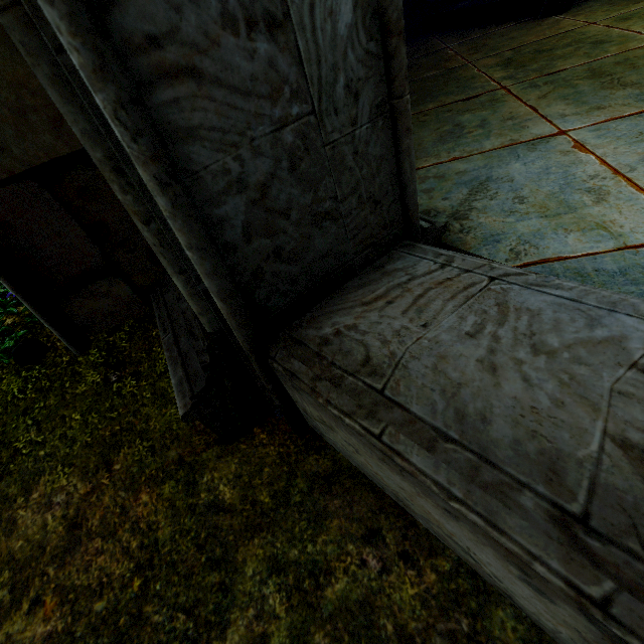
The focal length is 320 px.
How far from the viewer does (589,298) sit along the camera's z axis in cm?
81

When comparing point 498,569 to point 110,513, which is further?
point 110,513

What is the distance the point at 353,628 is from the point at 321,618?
0.10 m

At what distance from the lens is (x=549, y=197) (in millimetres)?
1537

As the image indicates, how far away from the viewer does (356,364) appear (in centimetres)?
87

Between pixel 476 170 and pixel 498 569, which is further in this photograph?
pixel 476 170

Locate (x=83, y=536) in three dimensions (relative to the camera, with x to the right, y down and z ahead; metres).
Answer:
(-0.89, 0.80, 1.20)

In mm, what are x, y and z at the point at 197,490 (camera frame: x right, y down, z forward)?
(-485, 658, 1257)

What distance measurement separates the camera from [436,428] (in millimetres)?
698

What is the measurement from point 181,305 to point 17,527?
104 cm

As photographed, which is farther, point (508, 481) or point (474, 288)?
point (474, 288)

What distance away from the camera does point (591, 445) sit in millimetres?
598

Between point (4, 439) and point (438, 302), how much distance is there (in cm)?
194

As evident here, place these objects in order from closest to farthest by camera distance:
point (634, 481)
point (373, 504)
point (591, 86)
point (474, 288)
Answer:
point (634, 481) → point (474, 288) → point (373, 504) → point (591, 86)

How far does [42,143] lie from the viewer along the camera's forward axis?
127cm

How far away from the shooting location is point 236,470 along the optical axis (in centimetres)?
128

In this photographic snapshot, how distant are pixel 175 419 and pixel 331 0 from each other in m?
1.54

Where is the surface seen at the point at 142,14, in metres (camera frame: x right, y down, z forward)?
(-0.30, -0.51, 0.53)

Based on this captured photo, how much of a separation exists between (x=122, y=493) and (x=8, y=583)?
0.41 m

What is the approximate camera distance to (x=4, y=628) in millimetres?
1055

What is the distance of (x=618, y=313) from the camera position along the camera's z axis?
758 millimetres

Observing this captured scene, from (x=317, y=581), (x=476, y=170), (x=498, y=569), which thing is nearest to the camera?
(x=498, y=569)

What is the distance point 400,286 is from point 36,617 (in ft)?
5.31
